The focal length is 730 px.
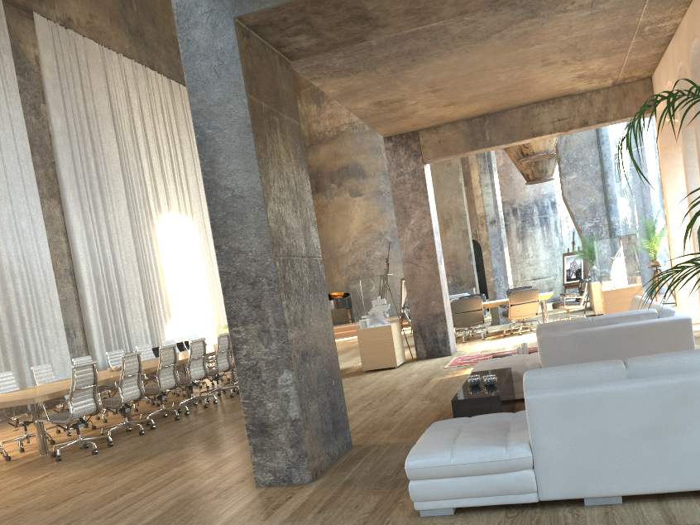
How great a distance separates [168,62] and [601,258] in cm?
4107

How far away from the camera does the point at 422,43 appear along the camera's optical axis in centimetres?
830

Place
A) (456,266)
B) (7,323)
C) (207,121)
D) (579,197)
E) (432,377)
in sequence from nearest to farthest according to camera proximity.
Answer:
(207,121)
(432,377)
(7,323)
(579,197)
(456,266)

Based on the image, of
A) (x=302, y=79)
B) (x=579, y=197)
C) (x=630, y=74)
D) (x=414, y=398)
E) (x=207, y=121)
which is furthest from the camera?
(x=302, y=79)

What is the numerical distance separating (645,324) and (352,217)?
2049 cm

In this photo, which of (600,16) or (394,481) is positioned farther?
(600,16)

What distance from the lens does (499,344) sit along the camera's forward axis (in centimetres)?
1307

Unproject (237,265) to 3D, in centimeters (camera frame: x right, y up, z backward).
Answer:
(-81, -2, -522)

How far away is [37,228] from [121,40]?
753 cm

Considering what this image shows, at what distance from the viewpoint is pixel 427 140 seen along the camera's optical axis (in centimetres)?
1262

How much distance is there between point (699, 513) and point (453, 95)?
8.22m

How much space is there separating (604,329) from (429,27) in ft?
11.6

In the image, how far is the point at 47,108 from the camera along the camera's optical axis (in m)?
16.9

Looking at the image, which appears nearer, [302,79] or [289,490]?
[289,490]

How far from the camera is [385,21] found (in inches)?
226

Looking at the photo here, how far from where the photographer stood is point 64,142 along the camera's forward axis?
1718cm

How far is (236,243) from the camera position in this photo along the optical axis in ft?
17.1

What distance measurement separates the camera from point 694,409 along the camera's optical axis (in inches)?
139

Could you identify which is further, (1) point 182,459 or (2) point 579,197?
(2) point 579,197

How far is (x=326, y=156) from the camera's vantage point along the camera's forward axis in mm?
27252

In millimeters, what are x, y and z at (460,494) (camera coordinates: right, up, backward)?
(601, -1253, -3825)

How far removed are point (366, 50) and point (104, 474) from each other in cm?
516

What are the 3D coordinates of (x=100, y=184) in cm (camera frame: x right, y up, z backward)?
(-614, 190, -1821)
